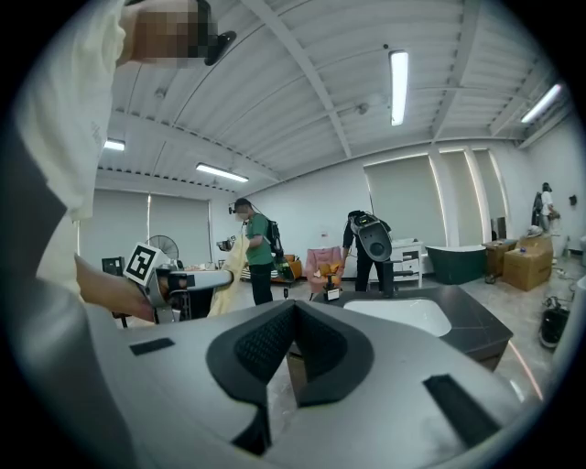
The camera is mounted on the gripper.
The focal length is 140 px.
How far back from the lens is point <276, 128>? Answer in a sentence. Point <276, 128> is at a depth of 1.93 meters.
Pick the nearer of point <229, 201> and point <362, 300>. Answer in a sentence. From the camera's viewpoint, the closer of point <229, 201> and point <362, 300> is point <362, 300>.
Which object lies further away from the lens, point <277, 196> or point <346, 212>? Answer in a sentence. Of the two, point <277, 196> and point <346, 212>, the farther is point <277, 196>.
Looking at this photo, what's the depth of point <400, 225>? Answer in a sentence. From where the picture was taken, point <400, 225> is about 2.52 meters away.
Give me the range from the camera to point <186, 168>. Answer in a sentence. Looking through the camera, point <186, 168> is about 2.50 meters away.
